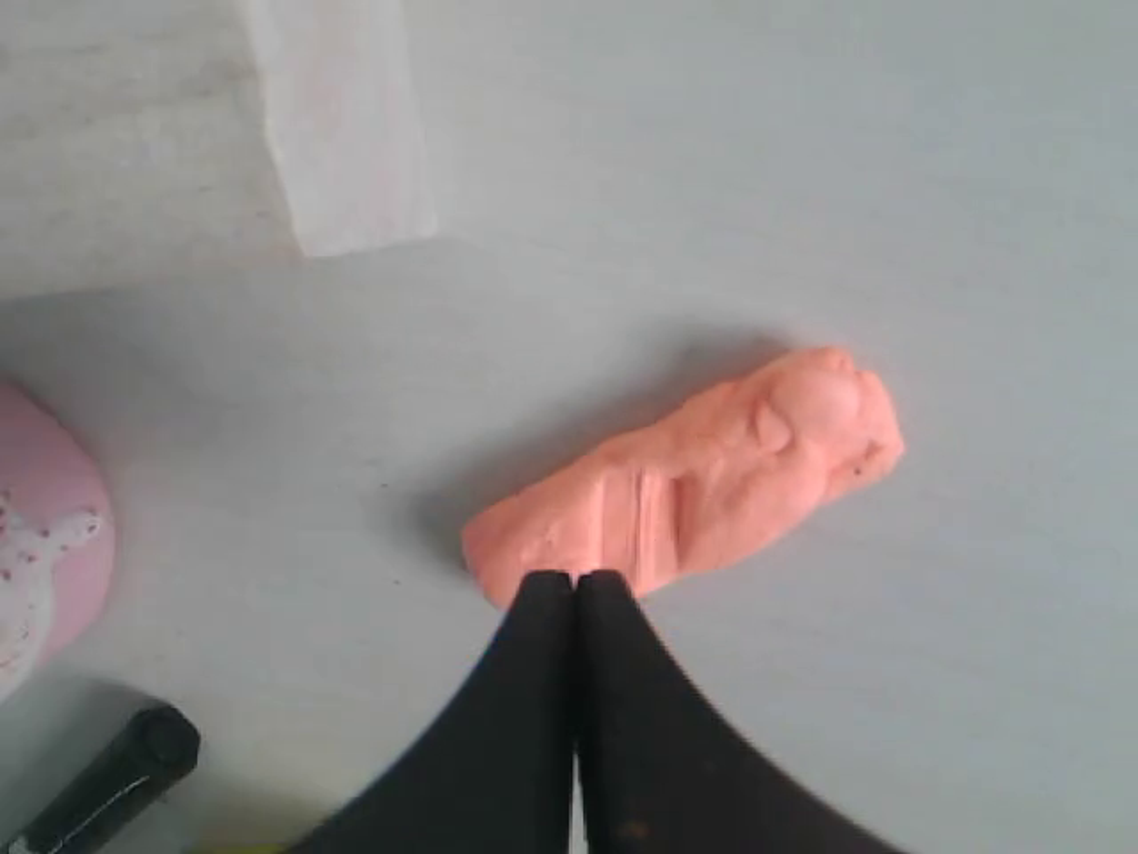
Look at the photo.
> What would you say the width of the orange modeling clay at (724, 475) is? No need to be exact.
3 cm
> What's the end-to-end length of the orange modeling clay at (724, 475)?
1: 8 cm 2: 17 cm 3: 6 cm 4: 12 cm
1
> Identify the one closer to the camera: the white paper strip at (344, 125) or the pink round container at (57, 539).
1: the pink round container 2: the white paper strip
2
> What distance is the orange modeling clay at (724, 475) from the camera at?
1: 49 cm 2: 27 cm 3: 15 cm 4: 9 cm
3
